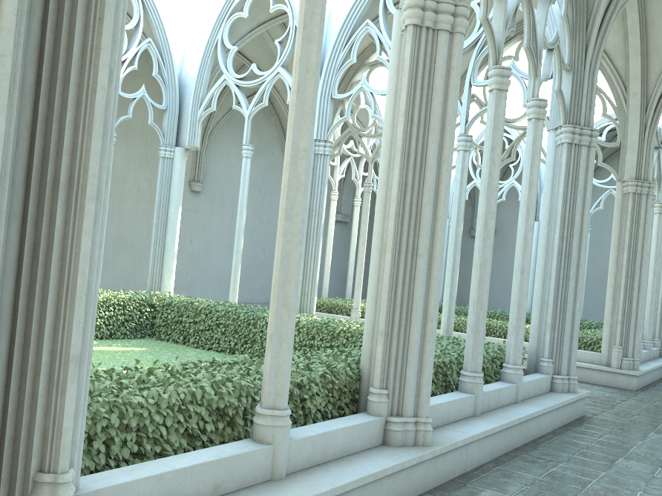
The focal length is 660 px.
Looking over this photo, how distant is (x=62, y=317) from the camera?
2.66 meters

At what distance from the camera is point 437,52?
555 centimetres

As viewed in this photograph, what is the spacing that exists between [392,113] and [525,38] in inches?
122

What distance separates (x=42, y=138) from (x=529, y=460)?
18.9 feet

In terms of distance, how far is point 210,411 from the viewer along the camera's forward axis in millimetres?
4349

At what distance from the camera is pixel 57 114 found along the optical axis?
2.68m

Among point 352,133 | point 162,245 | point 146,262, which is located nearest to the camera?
point 162,245

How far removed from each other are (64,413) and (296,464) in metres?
2.10

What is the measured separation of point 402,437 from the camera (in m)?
5.37

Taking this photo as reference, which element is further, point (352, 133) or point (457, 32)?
point (352, 133)

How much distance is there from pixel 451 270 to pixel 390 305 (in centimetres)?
514

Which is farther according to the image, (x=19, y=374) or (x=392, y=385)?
(x=392, y=385)

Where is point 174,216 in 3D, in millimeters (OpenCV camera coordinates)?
(-3379, -670, 14101)

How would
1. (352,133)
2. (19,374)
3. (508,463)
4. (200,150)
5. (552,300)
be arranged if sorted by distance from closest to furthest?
(19,374) < (508,463) < (552,300) < (352,133) < (200,150)

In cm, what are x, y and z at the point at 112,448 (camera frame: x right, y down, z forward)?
(-123, 113, 365)

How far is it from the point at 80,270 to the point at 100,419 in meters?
1.59

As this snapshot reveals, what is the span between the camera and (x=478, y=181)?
2420 cm

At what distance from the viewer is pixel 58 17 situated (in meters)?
2.71

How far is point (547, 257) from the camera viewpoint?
946cm

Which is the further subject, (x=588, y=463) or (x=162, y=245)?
(x=162, y=245)

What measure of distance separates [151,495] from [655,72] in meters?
12.8

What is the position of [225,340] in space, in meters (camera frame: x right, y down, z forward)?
(-1.90, 1.67, 11.75)

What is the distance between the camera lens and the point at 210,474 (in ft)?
12.2
